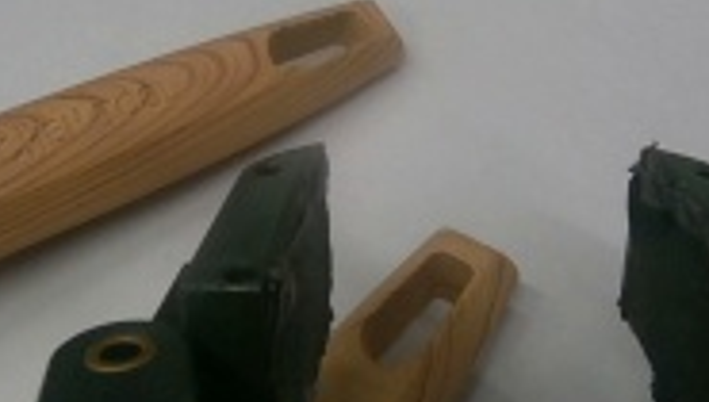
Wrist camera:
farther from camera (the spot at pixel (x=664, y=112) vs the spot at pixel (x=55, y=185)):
spot at pixel (x=664, y=112)
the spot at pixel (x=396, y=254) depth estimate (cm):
14.7
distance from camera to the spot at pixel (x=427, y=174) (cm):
15.8
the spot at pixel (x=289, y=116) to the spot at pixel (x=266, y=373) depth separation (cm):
8.7
